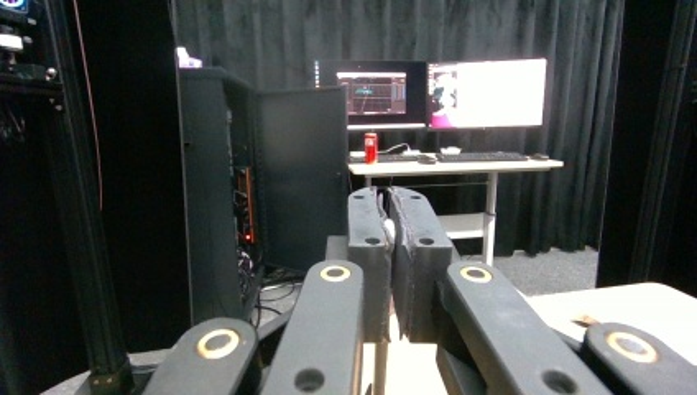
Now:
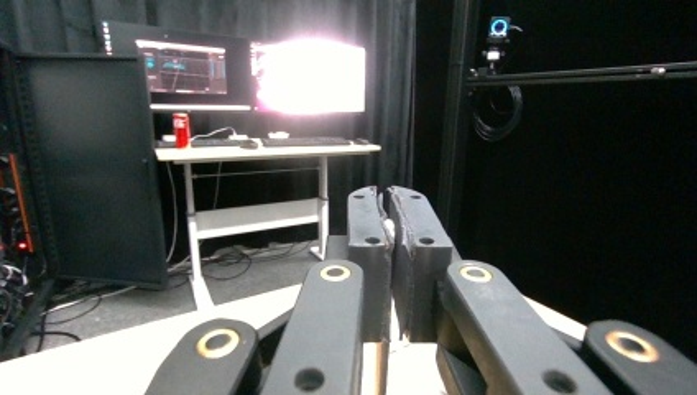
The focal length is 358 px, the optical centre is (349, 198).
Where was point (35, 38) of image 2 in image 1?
[266, 79]
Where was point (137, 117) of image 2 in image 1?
[336, 137]
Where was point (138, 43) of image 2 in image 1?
[338, 75]
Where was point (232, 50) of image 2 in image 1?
[411, 73]
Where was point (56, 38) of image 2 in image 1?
[279, 77]
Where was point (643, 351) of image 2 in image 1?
on the gripper
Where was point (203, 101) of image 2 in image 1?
[385, 120]
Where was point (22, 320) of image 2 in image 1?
[250, 294]
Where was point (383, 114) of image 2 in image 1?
[560, 127]
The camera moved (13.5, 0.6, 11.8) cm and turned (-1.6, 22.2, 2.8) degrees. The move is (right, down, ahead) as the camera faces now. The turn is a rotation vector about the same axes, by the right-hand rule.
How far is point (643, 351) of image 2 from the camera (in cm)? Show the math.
Match in image 1: it moves with the camera, so can't triangulate
Depth ≈ 5.3 cm
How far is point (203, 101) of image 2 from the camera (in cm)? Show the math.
Match in image 1: (385, 120)
Lens distortion: small
With the camera's turn undone = (385, 120) rotated by (1.6, -22.2, -2.8) degrees = (239, 108)
Shift in x = 239 − 203 = 36 px
Pixels from centre = 239 − 349 = -110 px
Depth = (focal length × move right − pixels from centre × move ahead) ÷ shift = (358 × 13.5 − (-110) × 11.8) ÷ 36 = (4833 − (-1298)) ÷ 36 = 6131 ÷ 36 = 170.3 cm
